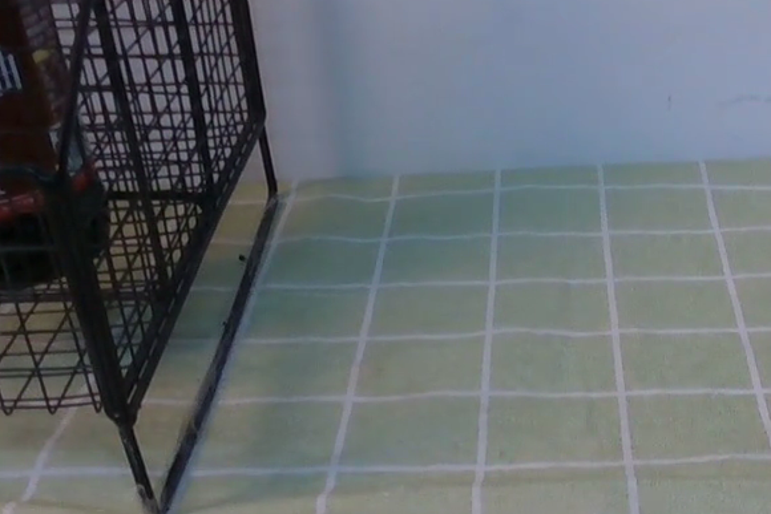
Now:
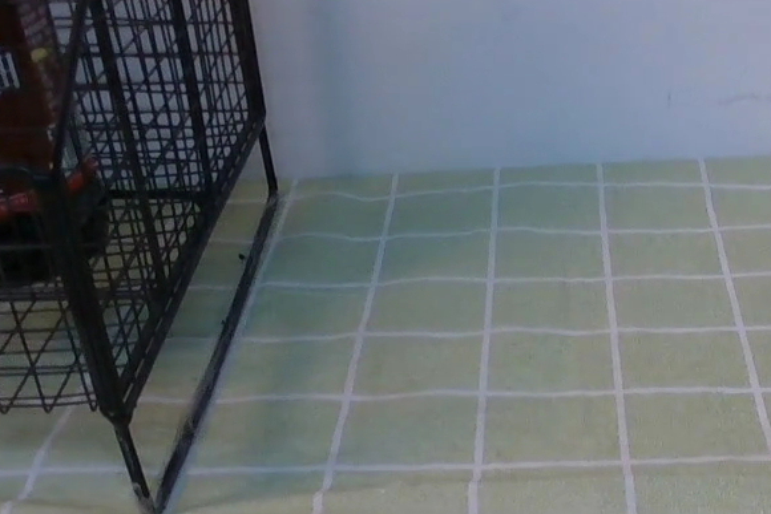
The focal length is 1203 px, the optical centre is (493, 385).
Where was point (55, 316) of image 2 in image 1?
[58, 317]
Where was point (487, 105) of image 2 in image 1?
[488, 106]
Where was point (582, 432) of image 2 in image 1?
[585, 434]
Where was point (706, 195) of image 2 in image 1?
[707, 197]
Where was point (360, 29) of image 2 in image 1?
[362, 31]
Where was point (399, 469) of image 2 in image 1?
[401, 471]
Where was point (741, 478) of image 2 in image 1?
[743, 481]
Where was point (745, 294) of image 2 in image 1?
[746, 296]
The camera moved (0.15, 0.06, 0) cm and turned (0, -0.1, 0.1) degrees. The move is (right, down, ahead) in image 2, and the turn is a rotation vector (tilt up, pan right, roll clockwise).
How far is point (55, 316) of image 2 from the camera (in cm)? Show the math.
Same point in image 1: (58, 317)
Lens distortion: small
With the camera's turn undone = (58, 317) rotated by (0, 0.1, -0.1) degrees = (60, 318)
Shift in x = 60 - 55 = 5 px, too small to triangulate
Depth: about 46.5 cm
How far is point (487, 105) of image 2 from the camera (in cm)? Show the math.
Same point in image 1: (488, 106)
Lens distortion: small
With the camera's turn undone = (488, 106) rotated by (0, 0.1, -0.1) degrees = (490, 106)
Shift in x = 490 - 487 = 3 px, too small to triangulate
Depth: about 56.0 cm
